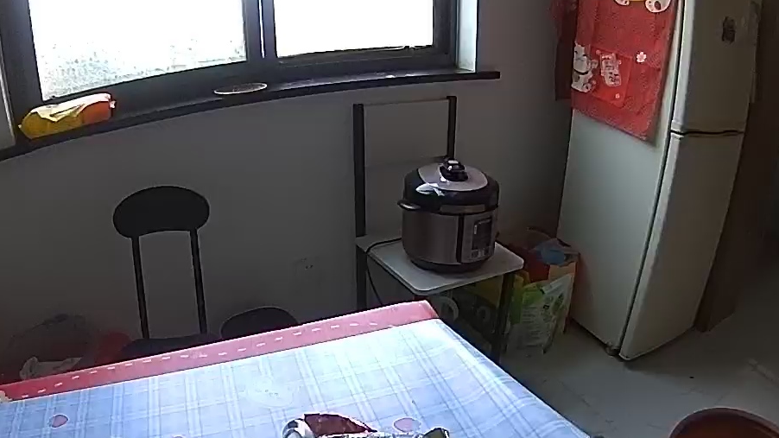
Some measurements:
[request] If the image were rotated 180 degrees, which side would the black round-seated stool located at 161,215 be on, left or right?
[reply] right
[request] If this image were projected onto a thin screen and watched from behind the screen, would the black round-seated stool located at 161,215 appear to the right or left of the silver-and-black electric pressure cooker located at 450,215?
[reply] right
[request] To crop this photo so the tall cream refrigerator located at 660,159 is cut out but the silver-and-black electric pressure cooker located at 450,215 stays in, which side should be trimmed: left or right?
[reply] right
